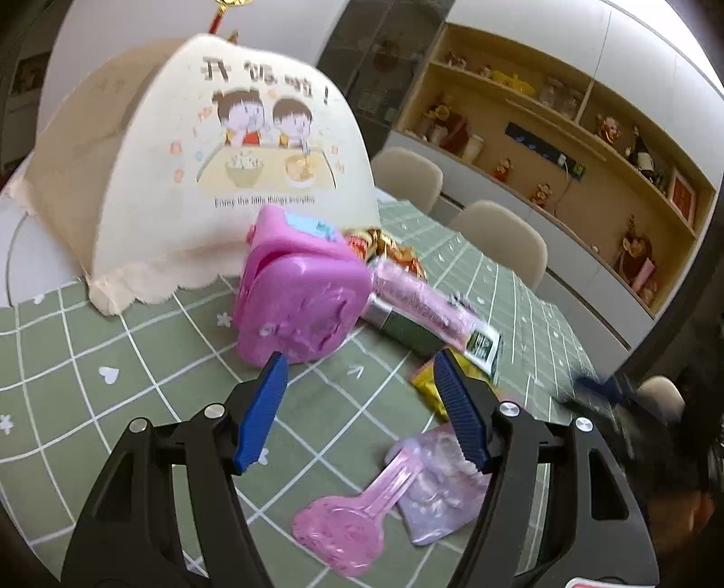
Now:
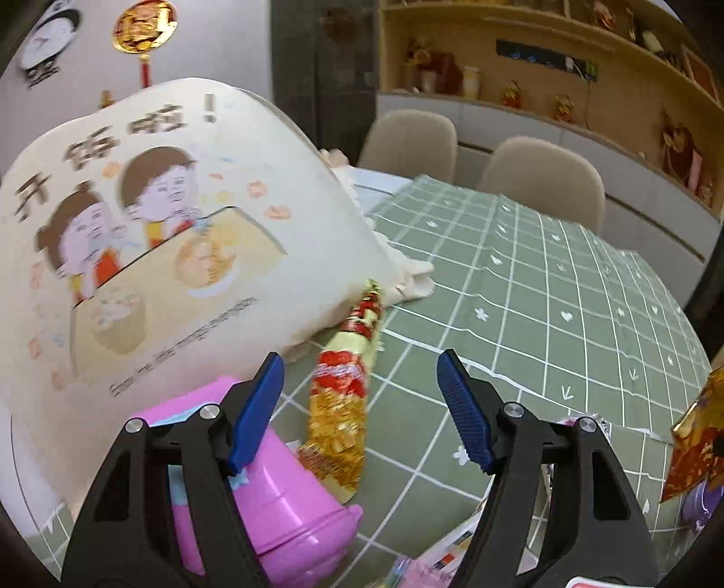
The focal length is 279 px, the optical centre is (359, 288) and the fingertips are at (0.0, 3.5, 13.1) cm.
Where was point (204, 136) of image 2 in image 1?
[320, 109]
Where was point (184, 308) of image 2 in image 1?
[280, 183]
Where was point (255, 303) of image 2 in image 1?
[313, 202]
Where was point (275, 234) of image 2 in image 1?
[335, 176]
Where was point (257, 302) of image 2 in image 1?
[314, 202]
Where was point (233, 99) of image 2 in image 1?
[338, 98]
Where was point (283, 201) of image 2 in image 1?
[343, 163]
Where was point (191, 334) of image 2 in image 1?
[278, 198]
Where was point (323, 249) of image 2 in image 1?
[352, 197]
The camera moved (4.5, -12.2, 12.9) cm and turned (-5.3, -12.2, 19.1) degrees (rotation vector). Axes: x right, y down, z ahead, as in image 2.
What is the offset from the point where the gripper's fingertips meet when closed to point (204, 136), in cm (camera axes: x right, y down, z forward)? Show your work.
Same point in image 1: (320, 109)
Lens distortion: too large to triangulate
Depth by eye ≈ 15.0 cm
Right of the camera ≈ -10.7 cm
Down from the camera ≈ -10.5 cm
Offset = (right, down, depth) − fingertips = (-10.7, -10.5, 15.0) − (0.0, 3.5, 13.1) = (-10.7, -14.0, 1.9) cm
Would closing now pinch that exact spot? no
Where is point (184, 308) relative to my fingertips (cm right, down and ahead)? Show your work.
Same point in image 1: (280, 183)
Lens distortion: too large to triangulate
Depth by eye ≈ 14.2 cm
Right of the camera ≈ -10.4 cm
Down from the camera ≈ 1.2 cm
Offset = (right, down, depth) − fingertips = (-10.4, 1.2, 14.2) − (0.0, 3.5, 13.1) = (-10.4, -2.3, 1.1) cm
Would closing now pinch that exact spot? no
